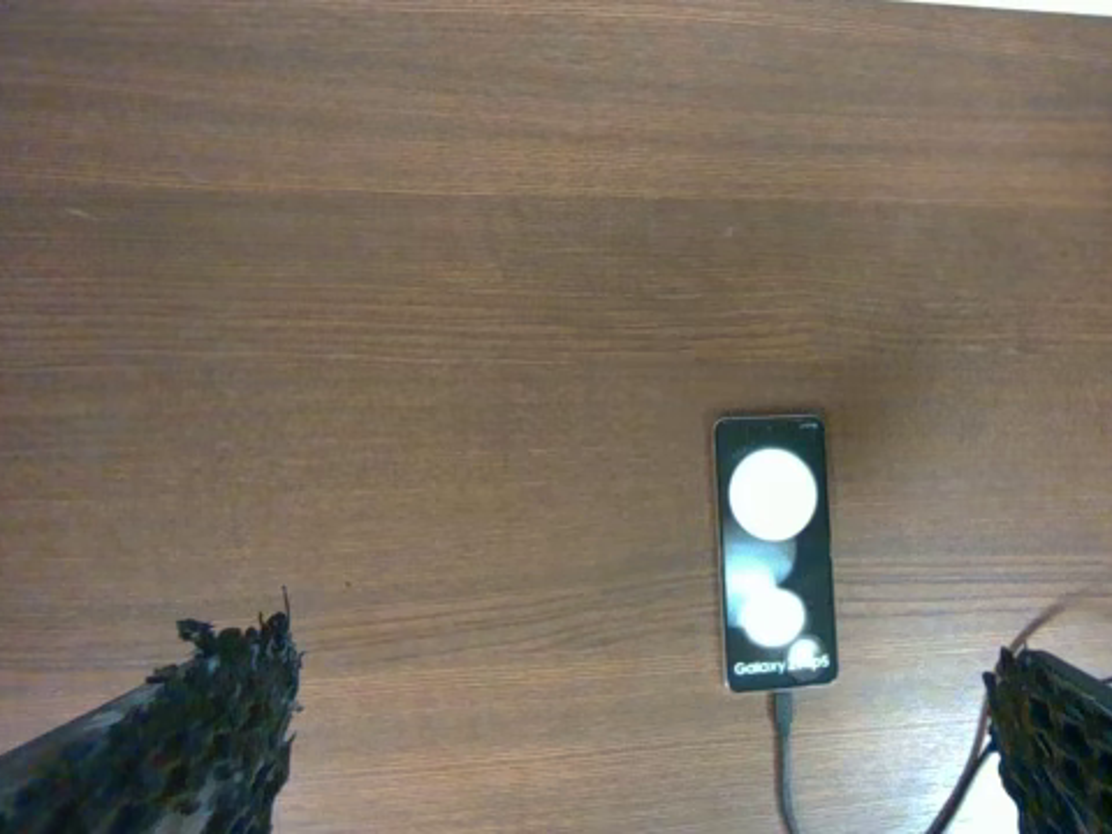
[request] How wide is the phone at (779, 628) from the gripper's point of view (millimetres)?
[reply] ~70 millimetres
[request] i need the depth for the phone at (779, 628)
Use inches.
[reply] ~17.9 inches
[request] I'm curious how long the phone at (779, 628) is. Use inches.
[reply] ~6.4 inches
